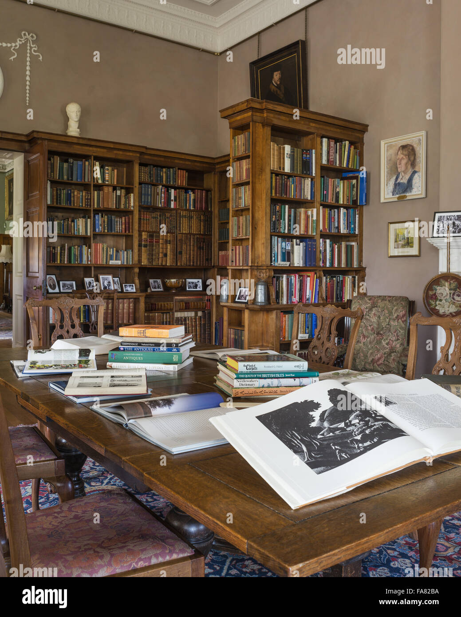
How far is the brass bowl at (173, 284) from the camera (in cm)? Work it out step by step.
Opposite edges: (164, 283), (184, 282)
Physical size ≈ 25.9 cm
Size in pixels = √((184 − 164)² + (283 − 282)²) = 20 px
Focal length ≈ 520 px
Distance from the camera = focal length × physical size ÷ size in pixels = 520 × 25.9 ÷ 20 = 673.4 cm
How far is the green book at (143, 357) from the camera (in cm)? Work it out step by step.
Opposite edges: (108, 357), (188, 356)
Physical size ≈ 31.0 cm
Size in pixels = √((188 − 108)² + (357 − 356)²) = 80 px
Distance from the camera = focal length × physical size ÷ size in pixels = 520 × 31.0 ÷ 80 = 201.5 cm
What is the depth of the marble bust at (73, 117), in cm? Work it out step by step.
Opposite edges: (73, 102), (73, 136)
Physical size ≈ 37.0 cm
Size in pixels = 136 − 102 = 34 px
Distance from the camera = focal length × physical size ÷ size in pixels = 520 × 37.0 ÷ 34 = 565.9 cm
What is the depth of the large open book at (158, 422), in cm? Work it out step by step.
Opposite edges: (93, 410), (221, 396)
Physical size ≈ 30.4 cm
Size in pixels = √((221 − 93)² + (410 − 396)²) = 129 px
Distance from the camera = focal length × physical size ÷ size in pixels = 520 × 30.4 ÷ 129 = 122.5 cm
